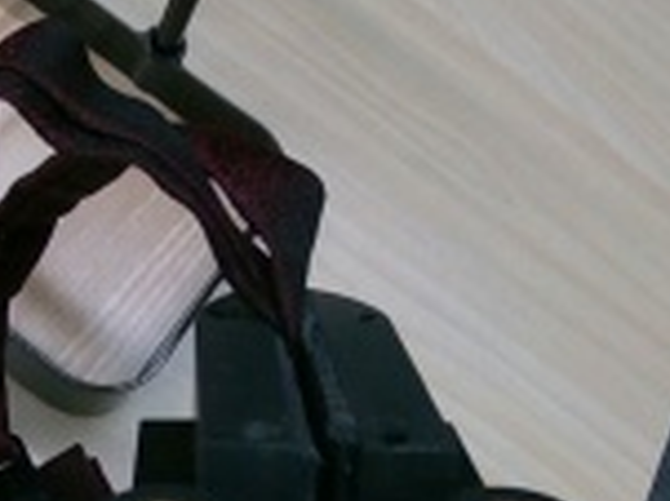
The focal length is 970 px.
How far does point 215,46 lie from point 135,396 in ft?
0.43

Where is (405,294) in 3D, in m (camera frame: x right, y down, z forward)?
(0.023, 0.015, 0.329)

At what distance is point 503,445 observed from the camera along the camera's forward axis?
0.32 meters

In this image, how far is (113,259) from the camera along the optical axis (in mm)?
283

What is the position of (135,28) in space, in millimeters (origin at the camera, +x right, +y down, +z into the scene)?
(-68, -75, 326)

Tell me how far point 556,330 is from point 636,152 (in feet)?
0.31

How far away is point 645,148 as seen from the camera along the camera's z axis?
0.41 metres

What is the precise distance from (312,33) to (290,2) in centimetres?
1.5

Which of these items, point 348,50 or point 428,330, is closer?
point 428,330

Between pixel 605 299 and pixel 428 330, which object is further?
pixel 605 299

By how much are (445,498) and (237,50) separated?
27.9 centimetres

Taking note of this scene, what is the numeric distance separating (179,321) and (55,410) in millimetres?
46

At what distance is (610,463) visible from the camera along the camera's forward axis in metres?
0.34

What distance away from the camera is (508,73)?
39.1cm

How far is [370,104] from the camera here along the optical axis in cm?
35.6

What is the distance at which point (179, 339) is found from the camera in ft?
0.92

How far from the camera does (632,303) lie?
14.52 inches

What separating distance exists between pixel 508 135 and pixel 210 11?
0.395 feet

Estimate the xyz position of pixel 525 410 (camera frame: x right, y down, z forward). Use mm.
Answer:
(62, 54, 330)

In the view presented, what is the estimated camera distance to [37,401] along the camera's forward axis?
0.854 ft
